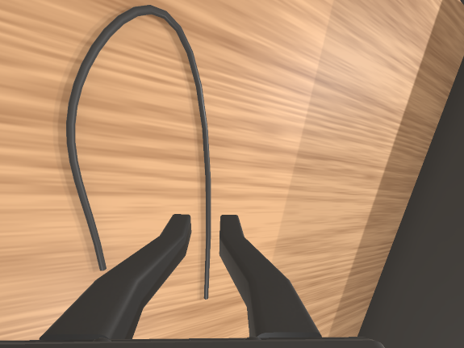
I need to center on pixel <18, 82>. Shift left or right? Reply in plain English.

From what I can see, left.

How far are the pincers' tips from pixel <230, 323>, in centimetres? Reply in plain English.

It measures 25.2 centimetres.

10 centimetres forward along the gripper axis — would that still leave it short of pixel <18, 82>? Answer yes or no.

No

State the distance between the gripper fingertips and pixel <381, 159>. Answer in centimetres. Reply in plain English.

The gap is 36.6 centimetres.

tell me up or down in the wrist image to point at pixel <18, 82>
Reply in plain English.

Move the hand up.

